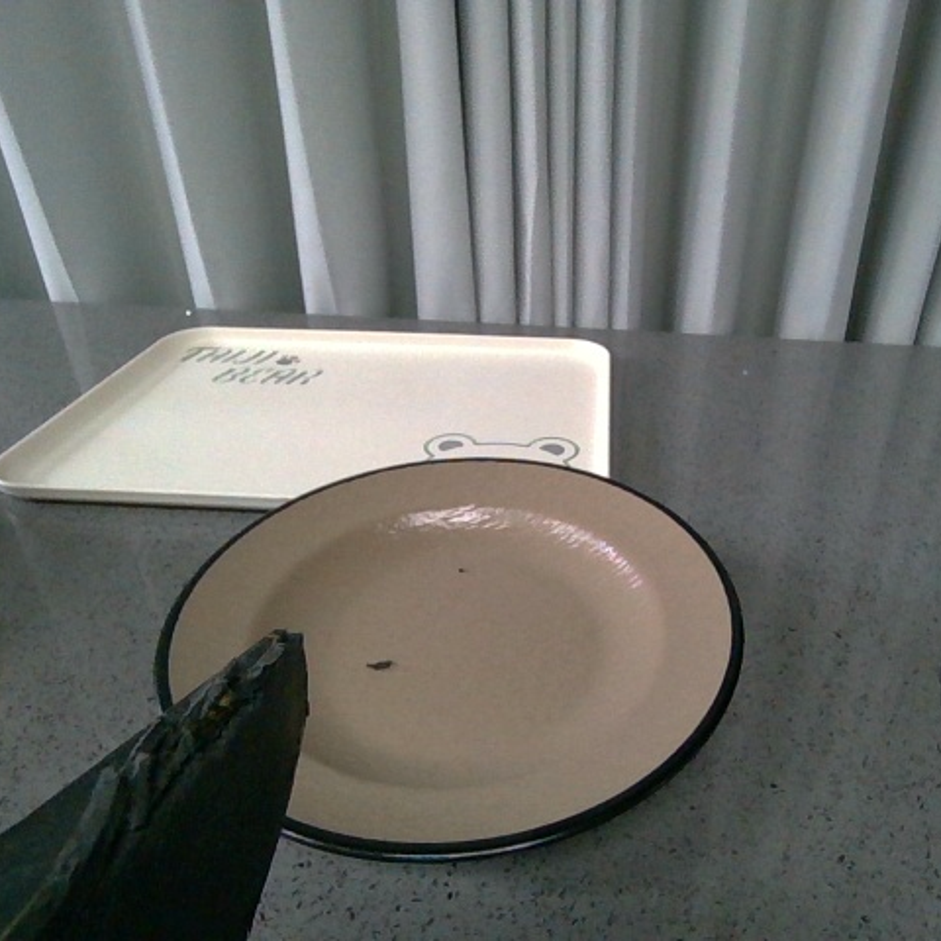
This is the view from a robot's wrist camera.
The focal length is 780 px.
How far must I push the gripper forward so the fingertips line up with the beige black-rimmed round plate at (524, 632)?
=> 18.8 centimetres.
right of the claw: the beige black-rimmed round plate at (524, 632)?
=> No.
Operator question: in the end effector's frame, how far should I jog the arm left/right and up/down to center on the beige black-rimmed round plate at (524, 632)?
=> 1.7 centimetres left, then 16.0 centimetres down.
